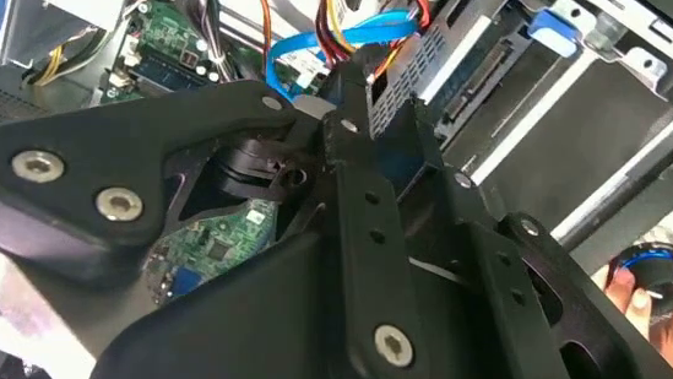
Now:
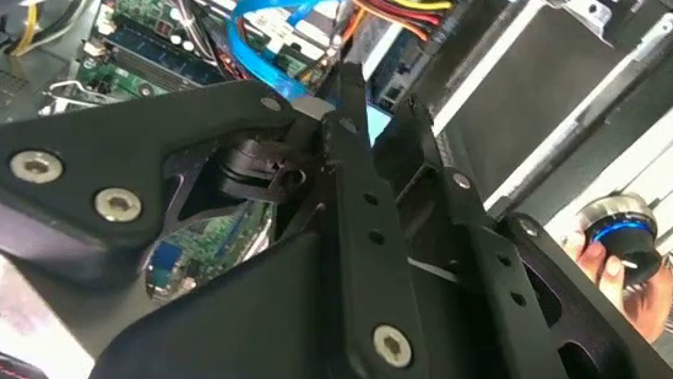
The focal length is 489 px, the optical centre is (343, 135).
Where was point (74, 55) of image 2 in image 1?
[97, 83]
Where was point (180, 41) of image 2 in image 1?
[206, 71]
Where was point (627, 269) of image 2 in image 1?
[653, 300]
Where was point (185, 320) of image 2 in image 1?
on the gripper
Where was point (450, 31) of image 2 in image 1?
[497, 82]
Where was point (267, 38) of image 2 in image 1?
[296, 72]
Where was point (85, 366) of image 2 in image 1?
on the gripper
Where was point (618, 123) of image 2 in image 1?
[672, 178]
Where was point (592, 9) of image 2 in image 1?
[647, 63]
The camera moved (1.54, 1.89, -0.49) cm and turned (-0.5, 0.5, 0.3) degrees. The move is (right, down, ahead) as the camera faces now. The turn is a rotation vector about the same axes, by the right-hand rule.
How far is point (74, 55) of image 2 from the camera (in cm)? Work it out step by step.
In image 1: (97, 83)
Lens distortion: small
With the camera's turn undone = (97, 83) rotated by (0.5, -0.5, -0.3) degrees = (91, 80)
Disparity in y = 80 - 55 = 25 px
Pixels from centre = 80 - 135 = -55 px
Depth = (focal length × move down - pixels from centre × move ahead) / disparity = (489 × 1.89 - (-55) × (-0.49)) / 25 = (924.21 - 26.95) / 25 = 897.26 / 25 = 35.9 cm
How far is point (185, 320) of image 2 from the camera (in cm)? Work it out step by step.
In image 1: it moves with the camera, so can't triangulate
Depth by eye ≈ 6.1 cm
